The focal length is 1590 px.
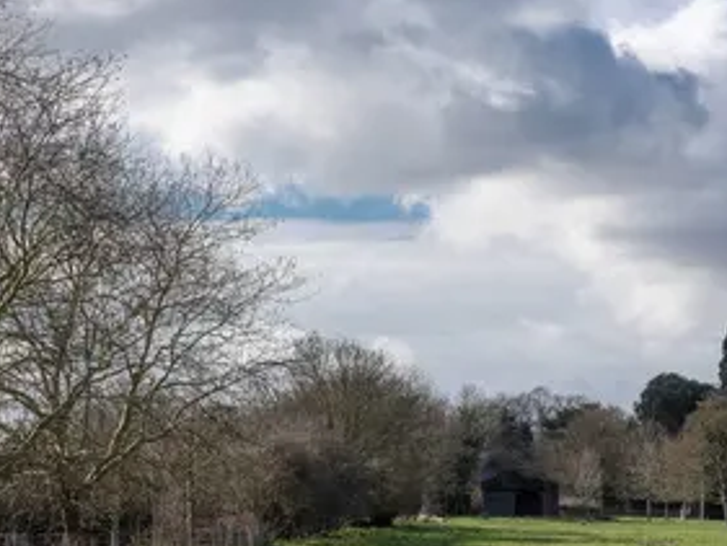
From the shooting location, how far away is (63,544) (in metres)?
39.4

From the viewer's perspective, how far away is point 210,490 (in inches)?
2004

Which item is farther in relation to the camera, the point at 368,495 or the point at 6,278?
the point at 368,495

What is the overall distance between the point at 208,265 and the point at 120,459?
18.2 ft

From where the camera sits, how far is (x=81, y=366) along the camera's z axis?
129ft

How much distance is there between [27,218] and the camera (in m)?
33.1

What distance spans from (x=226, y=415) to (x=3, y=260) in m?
10.2

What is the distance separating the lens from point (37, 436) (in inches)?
1440

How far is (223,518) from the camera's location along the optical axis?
5594 cm

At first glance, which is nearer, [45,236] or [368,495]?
[45,236]

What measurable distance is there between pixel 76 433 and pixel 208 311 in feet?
16.2

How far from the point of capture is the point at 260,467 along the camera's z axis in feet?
187

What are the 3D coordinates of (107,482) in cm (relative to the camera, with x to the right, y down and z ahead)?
(-716, 586, 4413)

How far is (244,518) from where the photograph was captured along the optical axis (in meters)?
57.5

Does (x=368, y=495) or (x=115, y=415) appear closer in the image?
(x=115, y=415)

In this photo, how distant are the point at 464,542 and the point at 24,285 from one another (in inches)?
1680

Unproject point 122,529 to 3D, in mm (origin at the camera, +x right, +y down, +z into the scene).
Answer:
(-7892, 8401, 51804)

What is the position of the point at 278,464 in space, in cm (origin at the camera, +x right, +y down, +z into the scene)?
(-335, 750, 6213)

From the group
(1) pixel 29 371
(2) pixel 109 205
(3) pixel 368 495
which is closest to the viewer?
(2) pixel 109 205

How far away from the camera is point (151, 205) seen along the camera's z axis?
37871mm

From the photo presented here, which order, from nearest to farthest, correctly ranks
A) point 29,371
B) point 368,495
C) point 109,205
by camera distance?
point 109,205
point 29,371
point 368,495

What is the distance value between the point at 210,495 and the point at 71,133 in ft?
78.0

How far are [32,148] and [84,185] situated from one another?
189 centimetres
